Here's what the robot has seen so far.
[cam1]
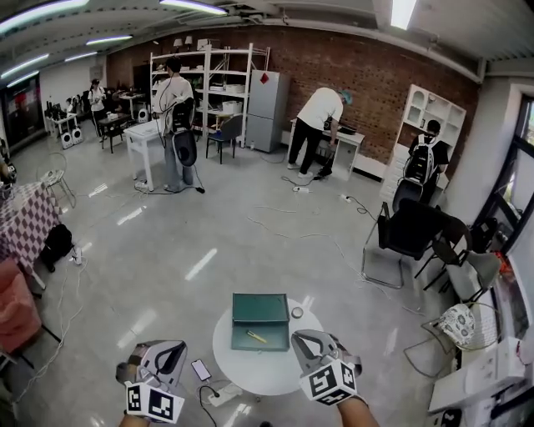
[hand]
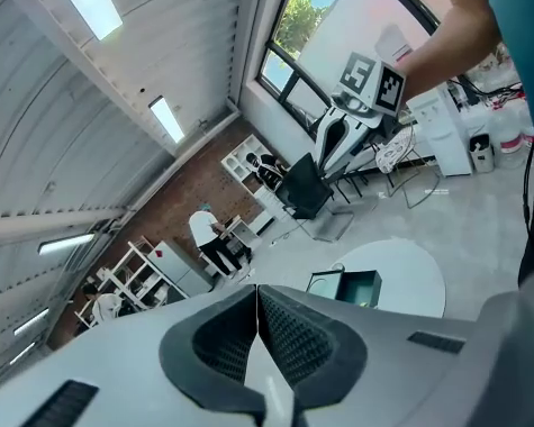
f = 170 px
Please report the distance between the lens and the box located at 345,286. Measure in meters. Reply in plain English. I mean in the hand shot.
In camera coordinates, the box located at 345,286 has a depth of 0.71 m.
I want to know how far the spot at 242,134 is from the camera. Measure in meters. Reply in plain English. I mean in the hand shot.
The depth at the spot at 242,134 is 4.59 m.
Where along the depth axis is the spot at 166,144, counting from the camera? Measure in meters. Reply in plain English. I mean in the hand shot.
The photo places the spot at 166,144 at a depth of 3.15 m.
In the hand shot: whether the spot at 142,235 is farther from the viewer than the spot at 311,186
Yep.
